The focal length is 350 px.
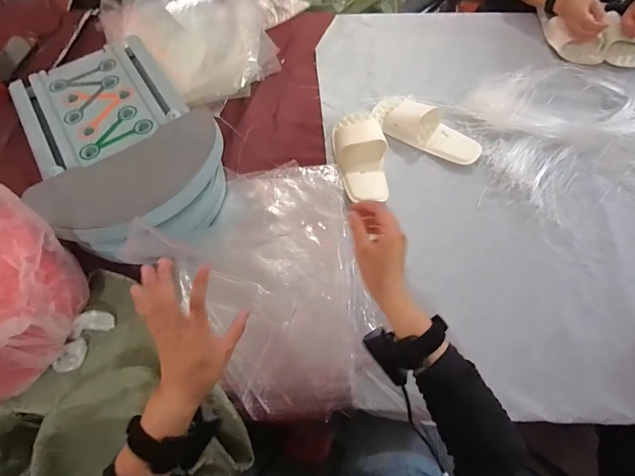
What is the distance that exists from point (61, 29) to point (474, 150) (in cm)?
101.4

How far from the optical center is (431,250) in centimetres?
63.1

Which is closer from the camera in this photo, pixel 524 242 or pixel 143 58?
pixel 524 242

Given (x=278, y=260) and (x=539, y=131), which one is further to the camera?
(x=539, y=131)

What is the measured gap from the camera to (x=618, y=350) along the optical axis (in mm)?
523

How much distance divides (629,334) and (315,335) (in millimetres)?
469

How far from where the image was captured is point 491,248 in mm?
622

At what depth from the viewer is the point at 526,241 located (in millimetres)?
622

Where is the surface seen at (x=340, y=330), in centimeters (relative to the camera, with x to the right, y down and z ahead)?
(3.7, 14.7, 56.1)

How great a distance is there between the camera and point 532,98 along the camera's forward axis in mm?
724

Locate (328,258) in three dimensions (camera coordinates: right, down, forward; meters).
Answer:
(0.018, 0.036, 0.602)

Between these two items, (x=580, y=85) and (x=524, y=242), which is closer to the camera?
(x=524, y=242)

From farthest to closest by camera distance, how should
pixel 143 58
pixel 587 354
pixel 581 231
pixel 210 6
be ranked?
1. pixel 210 6
2. pixel 143 58
3. pixel 581 231
4. pixel 587 354

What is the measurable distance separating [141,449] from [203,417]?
2.72 inches

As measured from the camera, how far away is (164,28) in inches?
33.04

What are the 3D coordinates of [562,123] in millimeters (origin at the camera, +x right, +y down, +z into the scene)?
(484, -227, 705)

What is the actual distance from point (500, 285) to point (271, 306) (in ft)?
1.23

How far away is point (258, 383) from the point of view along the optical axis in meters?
0.51

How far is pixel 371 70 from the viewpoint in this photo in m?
0.83

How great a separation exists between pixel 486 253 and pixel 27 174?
0.87m

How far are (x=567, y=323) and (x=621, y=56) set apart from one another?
651 millimetres

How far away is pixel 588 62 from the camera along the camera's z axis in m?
0.80

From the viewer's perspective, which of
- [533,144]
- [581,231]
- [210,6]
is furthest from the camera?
[210,6]
